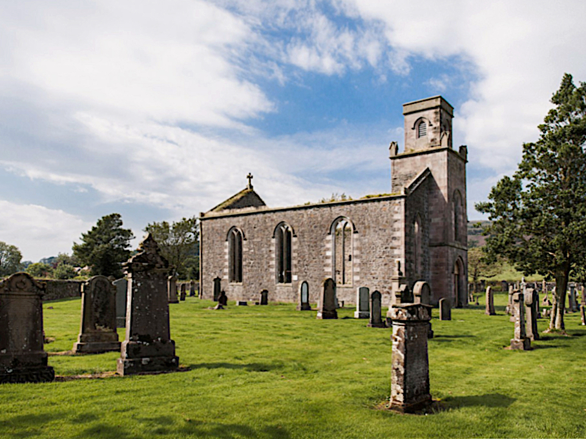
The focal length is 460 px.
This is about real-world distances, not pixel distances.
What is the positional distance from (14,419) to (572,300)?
25.8 meters

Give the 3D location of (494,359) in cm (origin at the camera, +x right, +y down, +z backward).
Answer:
(490, 342, -1131)

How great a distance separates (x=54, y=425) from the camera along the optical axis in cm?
565

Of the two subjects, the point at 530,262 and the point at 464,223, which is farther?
the point at 464,223

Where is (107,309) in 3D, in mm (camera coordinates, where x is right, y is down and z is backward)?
(-4455, 2167, -10976)

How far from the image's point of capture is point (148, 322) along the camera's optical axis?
345 inches

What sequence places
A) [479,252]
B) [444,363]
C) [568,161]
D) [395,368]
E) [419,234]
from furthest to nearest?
[479,252], [419,234], [568,161], [444,363], [395,368]

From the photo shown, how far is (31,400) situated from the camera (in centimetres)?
668

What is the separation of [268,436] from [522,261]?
45.9ft

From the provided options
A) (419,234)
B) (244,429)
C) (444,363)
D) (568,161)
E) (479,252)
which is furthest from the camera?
(479,252)

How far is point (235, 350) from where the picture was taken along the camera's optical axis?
11.1 m

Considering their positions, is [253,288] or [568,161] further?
[253,288]

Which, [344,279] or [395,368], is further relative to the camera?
[344,279]

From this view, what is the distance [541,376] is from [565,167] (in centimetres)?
945

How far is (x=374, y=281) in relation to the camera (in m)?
25.1

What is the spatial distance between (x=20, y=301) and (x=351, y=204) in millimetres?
20221

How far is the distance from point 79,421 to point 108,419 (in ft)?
1.13

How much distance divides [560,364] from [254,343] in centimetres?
736

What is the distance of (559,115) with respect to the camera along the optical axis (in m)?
16.3

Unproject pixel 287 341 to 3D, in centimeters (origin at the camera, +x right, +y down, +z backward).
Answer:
(-15, 341, -1291)

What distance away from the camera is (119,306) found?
1423 cm

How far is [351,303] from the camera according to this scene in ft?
84.4

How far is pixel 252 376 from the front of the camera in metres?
8.57
